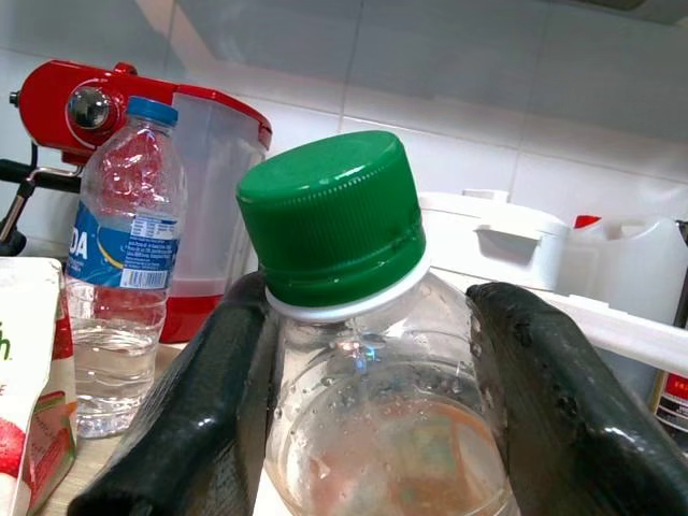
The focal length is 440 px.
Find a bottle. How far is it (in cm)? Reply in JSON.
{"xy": [132, 201], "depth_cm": 24.1}
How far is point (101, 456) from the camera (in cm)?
23.0
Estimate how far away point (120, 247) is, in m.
0.24
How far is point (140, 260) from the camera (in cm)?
24.6
